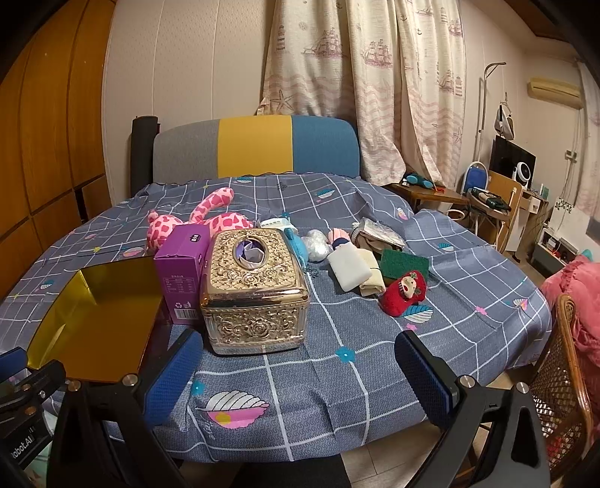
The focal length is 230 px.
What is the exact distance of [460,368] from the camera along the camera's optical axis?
0.25m

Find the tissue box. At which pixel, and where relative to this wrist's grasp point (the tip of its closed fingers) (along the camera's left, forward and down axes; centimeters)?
[255, 289], offset (4.5, 10.3, -0.9)

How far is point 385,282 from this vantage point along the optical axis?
1.322 ft

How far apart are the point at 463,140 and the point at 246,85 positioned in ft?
5.83

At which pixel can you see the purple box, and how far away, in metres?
[182,270], 0.266 metres

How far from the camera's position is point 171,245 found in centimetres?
27.4

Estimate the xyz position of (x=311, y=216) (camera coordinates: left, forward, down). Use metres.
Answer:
(-0.043, 0.761, -0.153)

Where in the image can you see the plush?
(202, 222)

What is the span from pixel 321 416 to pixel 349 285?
217 mm

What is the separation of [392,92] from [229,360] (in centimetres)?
150.5

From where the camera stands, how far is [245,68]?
0.98 meters

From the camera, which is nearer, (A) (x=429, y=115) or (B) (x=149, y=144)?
(B) (x=149, y=144)

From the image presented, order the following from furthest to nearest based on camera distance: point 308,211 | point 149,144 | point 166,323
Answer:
1. point 149,144
2. point 308,211
3. point 166,323

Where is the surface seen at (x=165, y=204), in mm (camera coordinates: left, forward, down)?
(518, 773, -228)

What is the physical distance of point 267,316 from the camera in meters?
0.24

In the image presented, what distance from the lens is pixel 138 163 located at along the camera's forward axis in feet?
3.26

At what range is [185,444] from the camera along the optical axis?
187mm

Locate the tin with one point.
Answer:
(98, 311)

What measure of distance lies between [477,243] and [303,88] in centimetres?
117.0

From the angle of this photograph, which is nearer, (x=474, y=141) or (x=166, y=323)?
(x=166, y=323)

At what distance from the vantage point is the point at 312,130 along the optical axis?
1.06m
